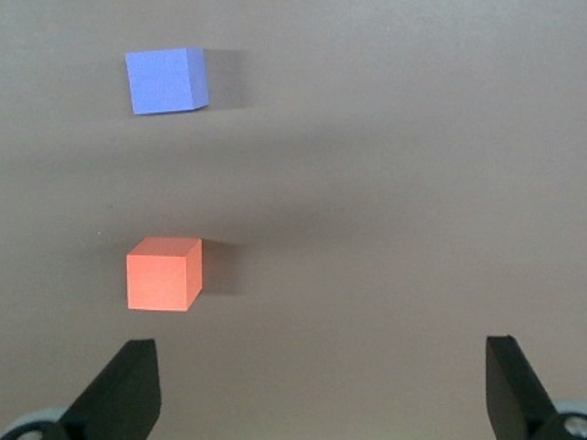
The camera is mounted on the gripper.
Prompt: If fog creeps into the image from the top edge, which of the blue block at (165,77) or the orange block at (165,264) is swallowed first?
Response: the blue block

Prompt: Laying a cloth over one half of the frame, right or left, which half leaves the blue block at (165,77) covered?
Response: left

